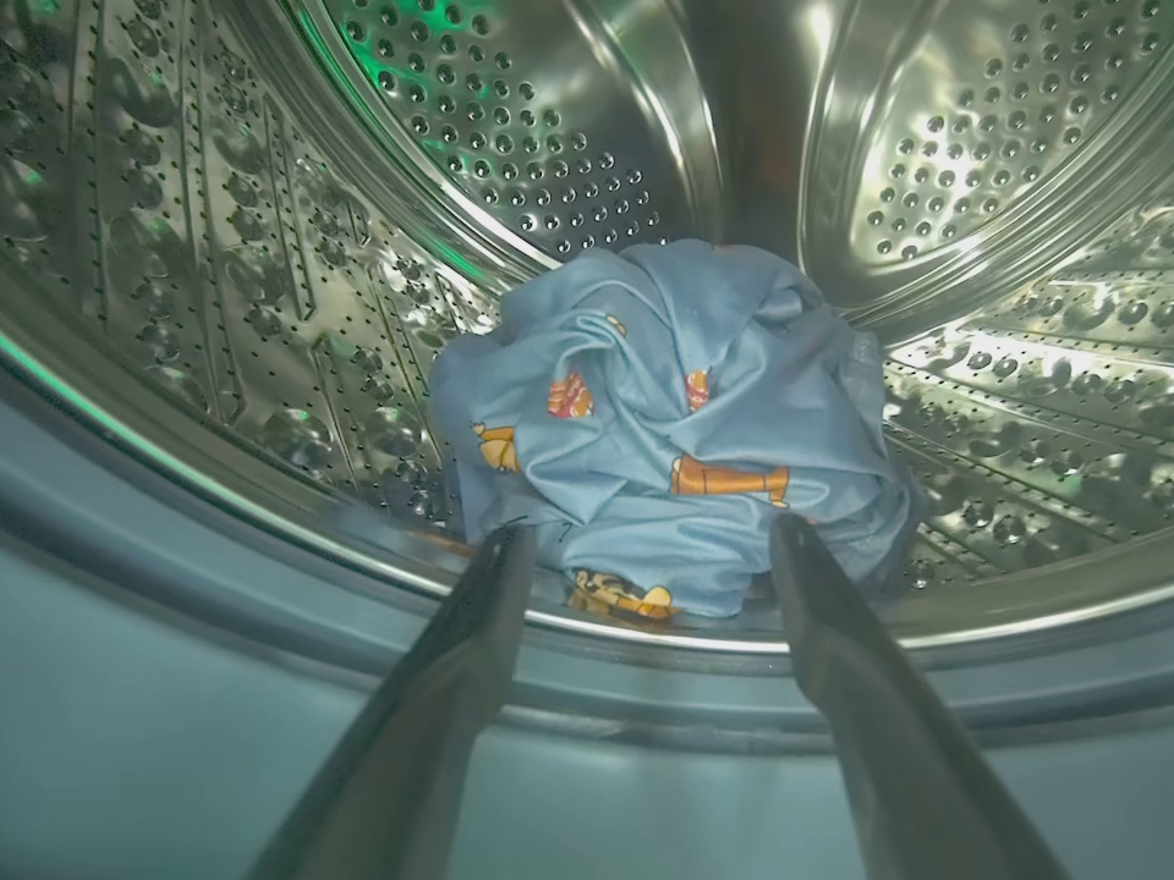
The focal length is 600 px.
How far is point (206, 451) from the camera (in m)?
0.142
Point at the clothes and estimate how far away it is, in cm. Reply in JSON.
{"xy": [669, 416], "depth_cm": 17.7}
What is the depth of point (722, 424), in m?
0.180
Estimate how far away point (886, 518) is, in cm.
21.6
